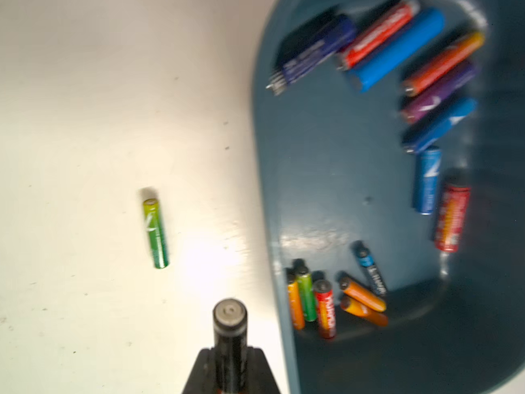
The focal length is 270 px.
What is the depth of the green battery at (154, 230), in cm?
16.7
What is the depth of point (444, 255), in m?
0.211
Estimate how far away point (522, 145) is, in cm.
15.2
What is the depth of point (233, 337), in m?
0.076
